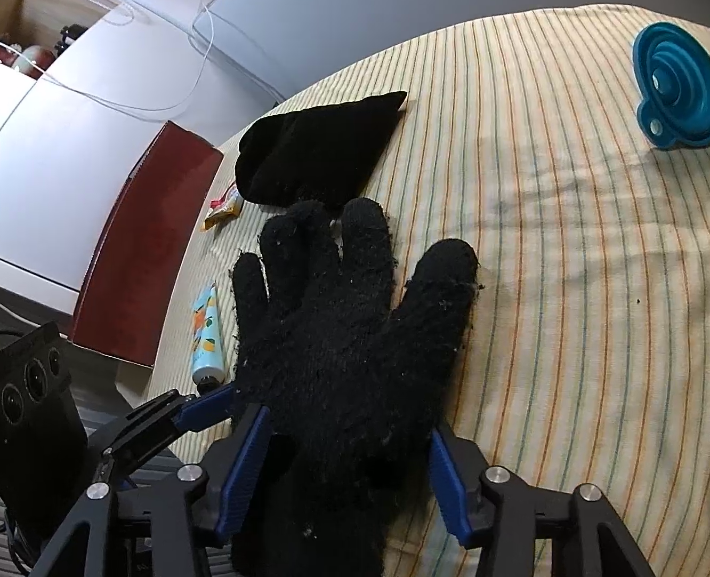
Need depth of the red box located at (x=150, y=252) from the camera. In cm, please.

About 32.4 cm.

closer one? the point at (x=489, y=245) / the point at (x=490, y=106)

The point at (x=489, y=245).

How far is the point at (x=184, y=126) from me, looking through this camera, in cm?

About 55.1 cm.

